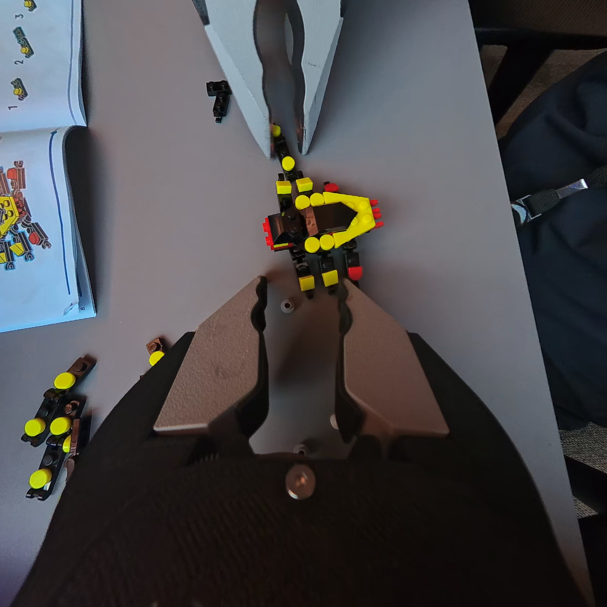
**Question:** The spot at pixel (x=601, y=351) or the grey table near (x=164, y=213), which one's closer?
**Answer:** The grey table near (x=164, y=213) is closest.

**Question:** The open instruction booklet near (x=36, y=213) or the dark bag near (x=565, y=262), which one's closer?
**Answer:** The open instruction booklet is closest.

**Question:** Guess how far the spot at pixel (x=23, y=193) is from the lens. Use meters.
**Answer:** Depth: 0.139m.

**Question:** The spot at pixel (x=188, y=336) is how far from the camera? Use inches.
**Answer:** The depth is 3.6in.

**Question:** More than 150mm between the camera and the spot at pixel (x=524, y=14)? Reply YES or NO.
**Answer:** YES

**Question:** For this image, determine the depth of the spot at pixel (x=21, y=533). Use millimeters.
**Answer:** Estimated at 123mm.

